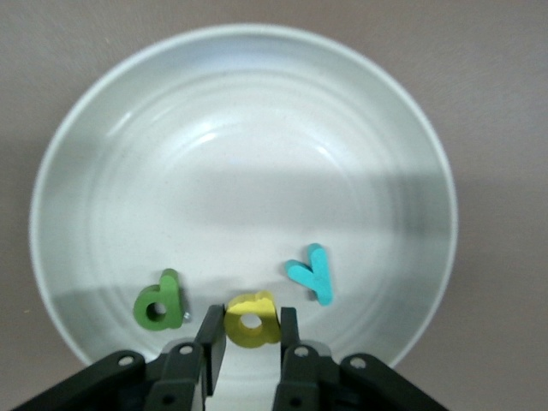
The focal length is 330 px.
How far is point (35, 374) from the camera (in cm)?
18.6
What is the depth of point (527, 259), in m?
0.202
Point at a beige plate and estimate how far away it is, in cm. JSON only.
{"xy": [247, 172], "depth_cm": 16.9}
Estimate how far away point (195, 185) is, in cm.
16.7
